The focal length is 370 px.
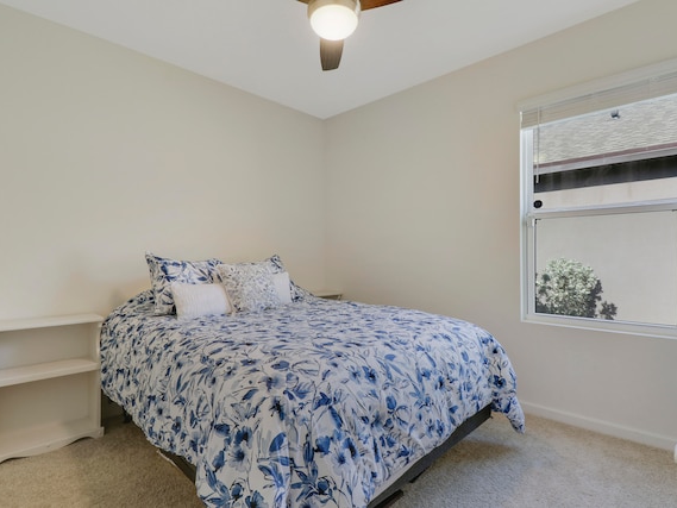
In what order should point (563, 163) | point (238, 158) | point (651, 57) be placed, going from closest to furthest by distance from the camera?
1. point (651, 57)
2. point (563, 163)
3. point (238, 158)

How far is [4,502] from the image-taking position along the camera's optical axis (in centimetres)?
166

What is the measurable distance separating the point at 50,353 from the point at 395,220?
109 inches

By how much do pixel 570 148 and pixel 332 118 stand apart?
2.33 m

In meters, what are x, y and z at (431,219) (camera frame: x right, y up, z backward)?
(0.79, 0.30, -3.18)

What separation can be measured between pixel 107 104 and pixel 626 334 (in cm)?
374

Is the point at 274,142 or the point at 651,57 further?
the point at 274,142

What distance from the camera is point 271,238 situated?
11.9 feet

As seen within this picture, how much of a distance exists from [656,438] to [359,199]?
2.79 m

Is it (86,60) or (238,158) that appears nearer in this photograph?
(86,60)

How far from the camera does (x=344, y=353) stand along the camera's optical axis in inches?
58.9

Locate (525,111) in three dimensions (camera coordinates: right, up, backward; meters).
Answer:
(1.33, 1.02, -2.64)

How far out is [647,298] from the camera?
2.25 m

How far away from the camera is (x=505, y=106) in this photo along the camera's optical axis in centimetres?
273

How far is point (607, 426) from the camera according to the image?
231 cm

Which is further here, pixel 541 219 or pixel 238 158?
pixel 238 158

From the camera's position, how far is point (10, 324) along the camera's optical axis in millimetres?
2111

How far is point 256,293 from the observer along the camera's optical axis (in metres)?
2.54

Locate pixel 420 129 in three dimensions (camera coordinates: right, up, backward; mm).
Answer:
(718, 1094, -3242)

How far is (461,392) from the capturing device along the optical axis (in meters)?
1.79

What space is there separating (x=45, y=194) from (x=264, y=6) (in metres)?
1.81

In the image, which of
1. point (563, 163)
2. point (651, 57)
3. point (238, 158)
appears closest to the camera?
point (651, 57)

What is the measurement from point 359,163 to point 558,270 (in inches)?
80.0
